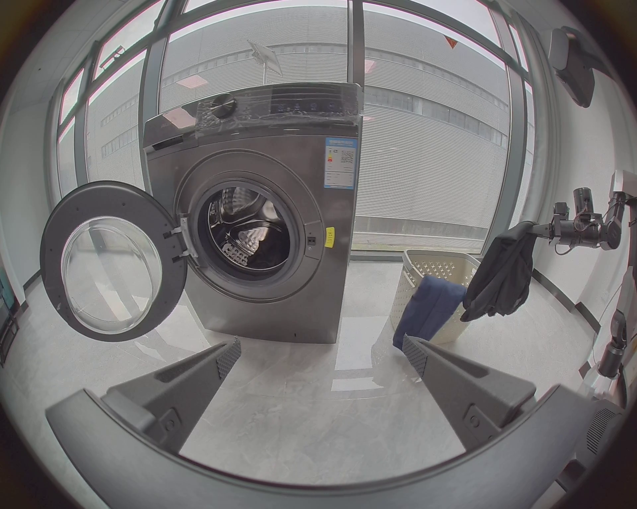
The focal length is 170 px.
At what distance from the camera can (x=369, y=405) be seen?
0.443 m

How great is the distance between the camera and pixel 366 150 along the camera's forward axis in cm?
100.4

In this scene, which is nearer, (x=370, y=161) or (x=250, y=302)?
(x=250, y=302)

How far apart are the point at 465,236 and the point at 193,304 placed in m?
2.015

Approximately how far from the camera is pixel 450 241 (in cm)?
131.2

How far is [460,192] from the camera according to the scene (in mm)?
1102

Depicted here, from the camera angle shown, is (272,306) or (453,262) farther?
(453,262)

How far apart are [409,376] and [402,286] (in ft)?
1.184

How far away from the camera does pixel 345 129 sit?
309 millimetres

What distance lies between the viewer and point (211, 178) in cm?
37.2

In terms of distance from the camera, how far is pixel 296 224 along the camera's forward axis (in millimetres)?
427

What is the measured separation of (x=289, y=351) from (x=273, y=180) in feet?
2.029

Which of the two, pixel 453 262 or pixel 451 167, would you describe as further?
pixel 451 167

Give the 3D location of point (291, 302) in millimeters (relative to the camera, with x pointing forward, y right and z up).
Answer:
(540, -86, -154)

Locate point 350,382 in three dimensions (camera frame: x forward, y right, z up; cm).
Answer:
(52.0, 11.3, -45.8)

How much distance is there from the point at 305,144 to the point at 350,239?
24.6 centimetres

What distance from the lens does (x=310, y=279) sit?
0.497 metres
